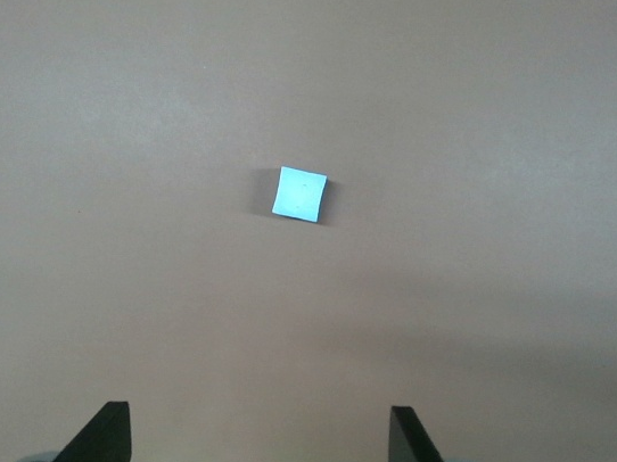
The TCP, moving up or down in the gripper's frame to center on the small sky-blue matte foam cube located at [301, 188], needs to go 12.5 cm up.
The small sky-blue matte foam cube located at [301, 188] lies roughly 44.4 cm from the fingertips.
